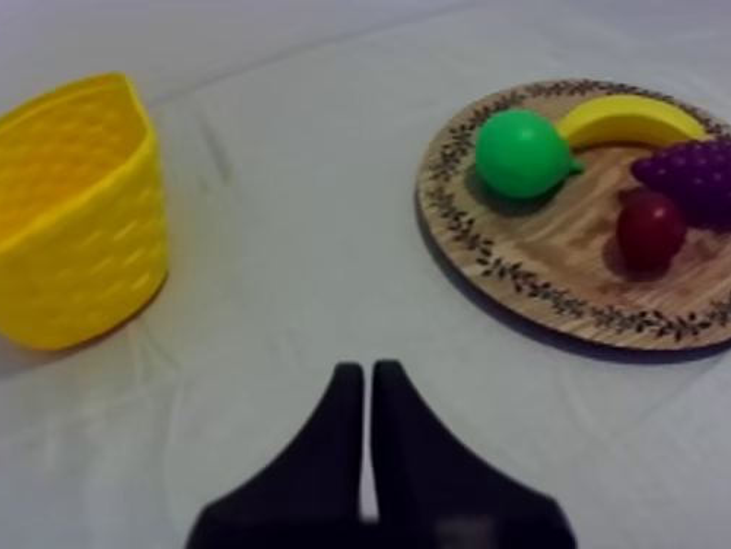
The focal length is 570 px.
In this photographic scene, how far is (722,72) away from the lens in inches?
21.12

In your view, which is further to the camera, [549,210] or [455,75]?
[455,75]

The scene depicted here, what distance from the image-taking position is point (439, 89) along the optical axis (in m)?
0.571

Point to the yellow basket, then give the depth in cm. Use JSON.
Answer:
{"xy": [45, 234], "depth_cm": 30.5}

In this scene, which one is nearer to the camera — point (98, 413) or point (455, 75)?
point (98, 413)

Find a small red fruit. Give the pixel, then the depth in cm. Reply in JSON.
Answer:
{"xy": [652, 229], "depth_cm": 33.4}

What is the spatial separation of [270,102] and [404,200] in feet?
0.819

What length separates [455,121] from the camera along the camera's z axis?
495mm

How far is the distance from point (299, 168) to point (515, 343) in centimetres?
26.6

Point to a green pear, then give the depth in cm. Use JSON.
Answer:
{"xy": [524, 152], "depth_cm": 39.0}

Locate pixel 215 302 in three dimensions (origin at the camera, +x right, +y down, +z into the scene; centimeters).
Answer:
(-11.0, 2.1, 40.5)

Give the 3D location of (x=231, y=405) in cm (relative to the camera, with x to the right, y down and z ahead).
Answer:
(-8.4, 8.2, 34.0)

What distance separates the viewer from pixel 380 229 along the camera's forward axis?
1.417 ft

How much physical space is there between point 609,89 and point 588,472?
1.304ft

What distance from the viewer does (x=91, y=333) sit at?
14.92 inches

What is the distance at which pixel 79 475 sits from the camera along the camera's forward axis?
0.314 metres

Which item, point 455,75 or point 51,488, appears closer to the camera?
point 51,488

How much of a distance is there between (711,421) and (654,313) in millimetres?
81

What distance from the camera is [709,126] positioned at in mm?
453

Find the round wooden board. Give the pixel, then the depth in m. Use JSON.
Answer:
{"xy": [555, 278], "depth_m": 0.361}

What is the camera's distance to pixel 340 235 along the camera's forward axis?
1.423 ft
